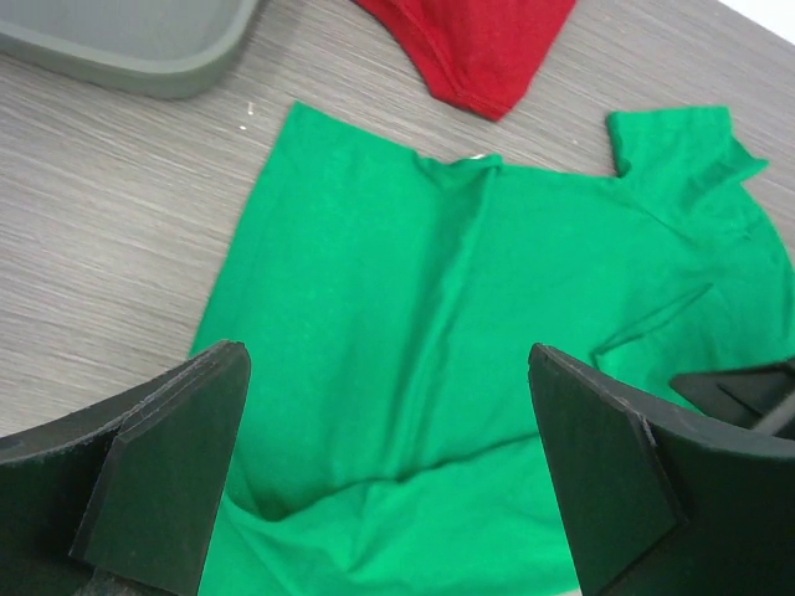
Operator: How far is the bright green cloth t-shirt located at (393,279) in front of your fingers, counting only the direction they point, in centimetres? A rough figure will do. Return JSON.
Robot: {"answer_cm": 17}
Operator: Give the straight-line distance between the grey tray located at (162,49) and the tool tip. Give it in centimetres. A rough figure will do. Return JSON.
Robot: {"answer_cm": 34}
